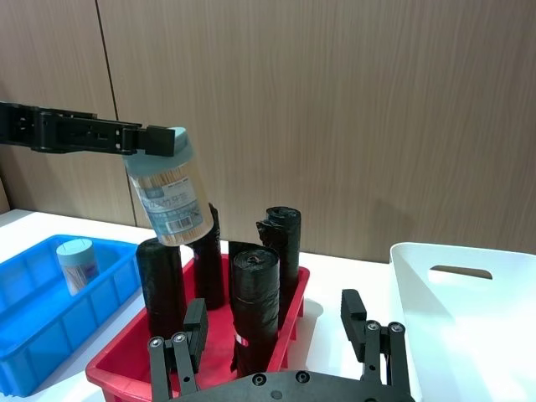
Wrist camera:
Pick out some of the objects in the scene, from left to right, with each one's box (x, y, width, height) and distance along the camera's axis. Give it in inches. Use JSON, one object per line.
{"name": "blue plastic basket", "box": [0, 235, 140, 161], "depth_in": 14.6}
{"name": "red plastic basket", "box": [85, 255, 225, 147], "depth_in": 13.7}
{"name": "black plastic bag roll", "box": [136, 238, 51, 101], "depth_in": 13.3}
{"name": "black plastic bag roll", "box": [187, 204, 38, 106], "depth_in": 18.9}
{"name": "black plastic bag roll", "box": [228, 241, 32, 68], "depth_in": 13.6}
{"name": "black plastic bag roll", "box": [231, 246, 48, 131], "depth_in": 11.9}
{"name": "black plastic bag roll", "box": [257, 207, 44, 121], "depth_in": 16.1}
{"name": "white plastic bin", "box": [390, 243, 146, 159], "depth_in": 18.0}

